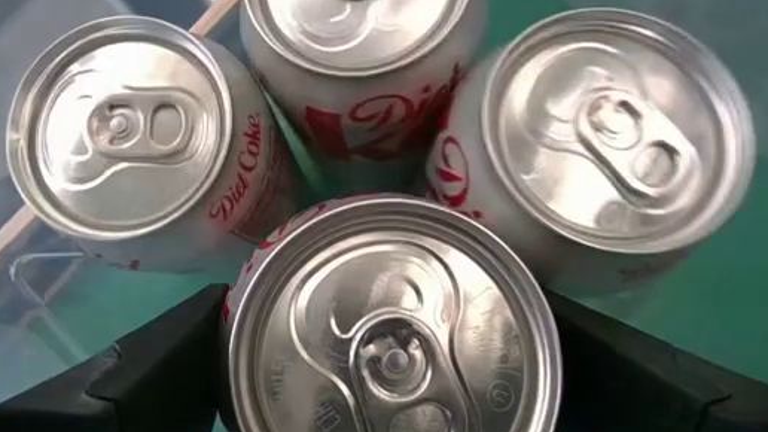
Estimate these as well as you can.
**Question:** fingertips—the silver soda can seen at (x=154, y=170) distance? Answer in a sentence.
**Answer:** Distance from the claw tips to the silver soda can seen at (x=154, y=170) is estimated at 2 inches.

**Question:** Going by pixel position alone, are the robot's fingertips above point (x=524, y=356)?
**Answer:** Yes.

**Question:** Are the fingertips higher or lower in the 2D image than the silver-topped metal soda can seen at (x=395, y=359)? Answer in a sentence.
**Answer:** The fingertips are higher in the 2D image.

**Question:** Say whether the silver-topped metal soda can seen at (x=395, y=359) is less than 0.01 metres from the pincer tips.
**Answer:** No

